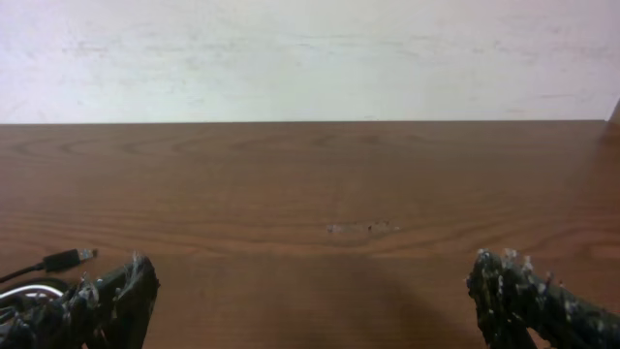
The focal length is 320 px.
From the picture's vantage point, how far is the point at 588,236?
34.1 cm

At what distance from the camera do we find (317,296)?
0.28 metres

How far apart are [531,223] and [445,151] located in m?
0.18

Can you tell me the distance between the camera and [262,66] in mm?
570

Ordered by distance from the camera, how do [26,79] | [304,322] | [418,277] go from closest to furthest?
[304,322]
[418,277]
[26,79]

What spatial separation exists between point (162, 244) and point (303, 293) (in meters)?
0.17

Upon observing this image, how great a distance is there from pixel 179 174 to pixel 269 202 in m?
0.15

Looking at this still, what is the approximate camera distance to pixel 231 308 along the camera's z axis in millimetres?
275

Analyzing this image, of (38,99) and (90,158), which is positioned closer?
(90,158)

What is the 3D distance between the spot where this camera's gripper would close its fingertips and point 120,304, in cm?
4.9

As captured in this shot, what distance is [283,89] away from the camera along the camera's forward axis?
592 millimetres

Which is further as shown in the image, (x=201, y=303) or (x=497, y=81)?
(x=497, y=81)

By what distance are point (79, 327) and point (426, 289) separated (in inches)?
11.13

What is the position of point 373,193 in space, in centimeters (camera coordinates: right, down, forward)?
(8.7, 2.7, 41.4)

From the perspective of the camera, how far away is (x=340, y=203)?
0.40 m

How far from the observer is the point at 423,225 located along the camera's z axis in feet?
1.18

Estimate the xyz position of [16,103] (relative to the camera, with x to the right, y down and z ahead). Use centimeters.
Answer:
(-57.7, -13.9, 62.0)

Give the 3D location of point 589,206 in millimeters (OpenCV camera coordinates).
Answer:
(347, 42, 383)

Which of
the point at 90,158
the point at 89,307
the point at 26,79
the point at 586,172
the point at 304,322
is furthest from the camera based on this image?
the point at 26,79

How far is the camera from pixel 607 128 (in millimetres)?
571

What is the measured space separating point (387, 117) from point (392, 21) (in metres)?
0.17

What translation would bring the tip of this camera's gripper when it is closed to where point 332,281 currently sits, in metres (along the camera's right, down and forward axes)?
(0.024, 0.068, 0.203)

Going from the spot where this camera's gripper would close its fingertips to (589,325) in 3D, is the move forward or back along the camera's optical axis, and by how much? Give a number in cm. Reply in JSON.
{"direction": "back", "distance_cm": 3.8}

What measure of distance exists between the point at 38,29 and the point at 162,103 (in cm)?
23.0

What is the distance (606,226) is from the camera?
35.4 cm

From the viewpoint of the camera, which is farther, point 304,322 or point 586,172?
point 586,172

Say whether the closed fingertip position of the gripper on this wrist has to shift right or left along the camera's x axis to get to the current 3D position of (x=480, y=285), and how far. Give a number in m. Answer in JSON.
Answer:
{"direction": "right", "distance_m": 0.050}
